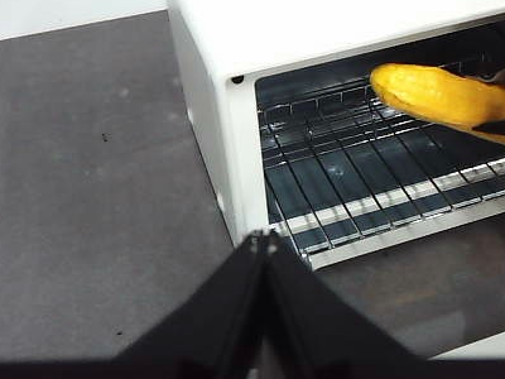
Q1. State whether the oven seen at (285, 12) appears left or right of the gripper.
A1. Right

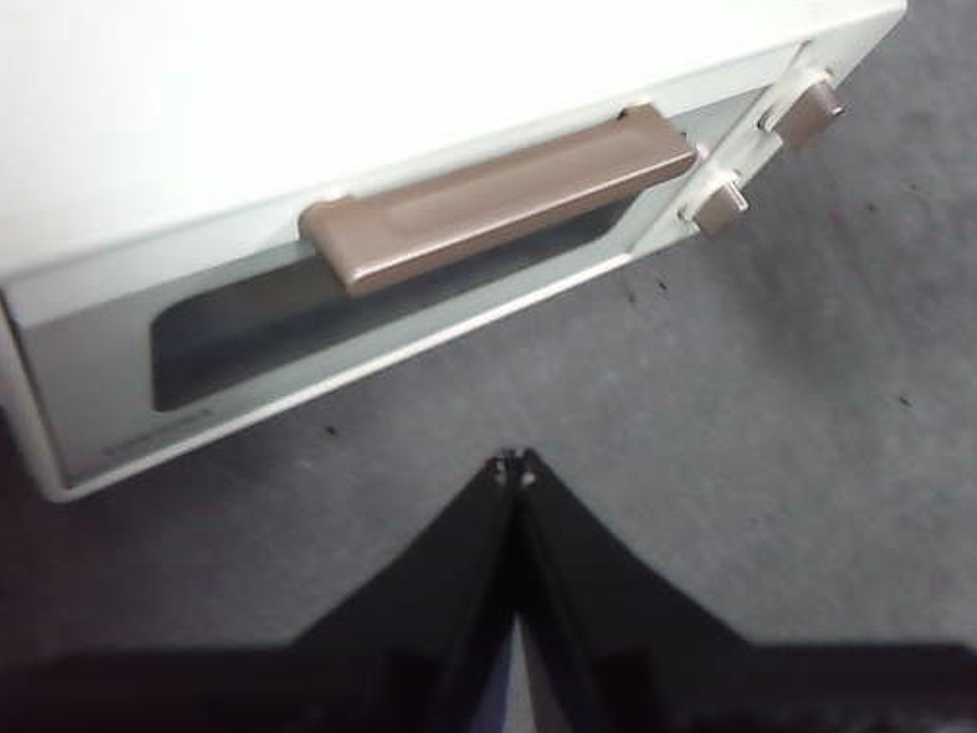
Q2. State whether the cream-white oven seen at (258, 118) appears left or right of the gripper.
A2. Left

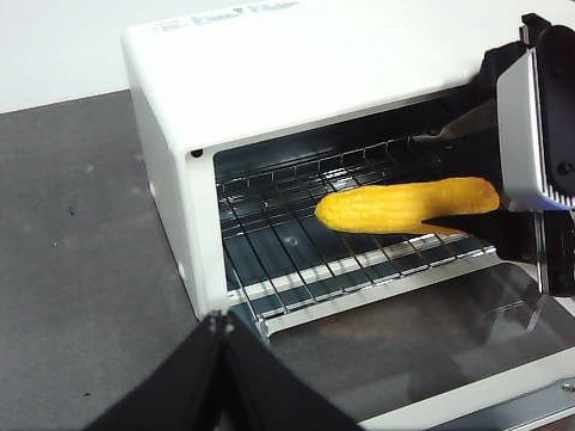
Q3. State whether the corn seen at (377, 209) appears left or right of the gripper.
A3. Right

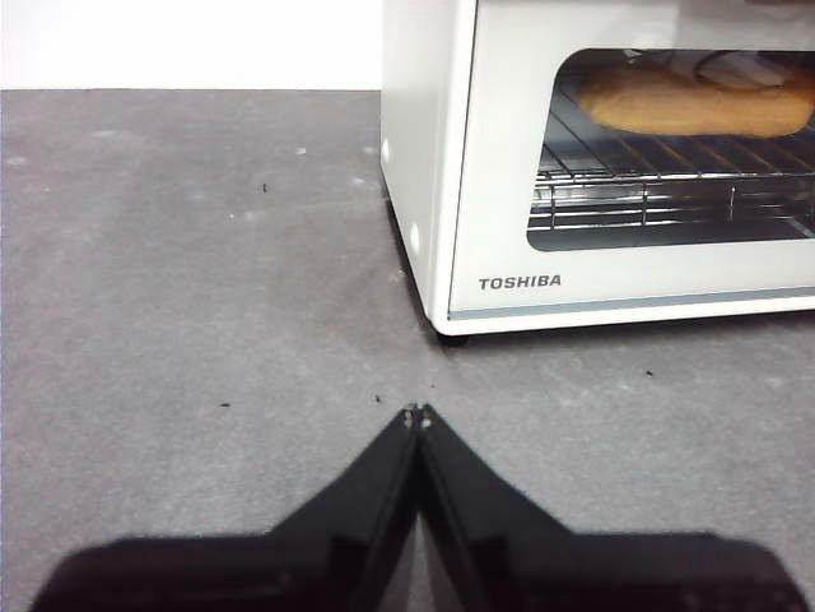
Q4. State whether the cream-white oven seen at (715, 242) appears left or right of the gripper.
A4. Right

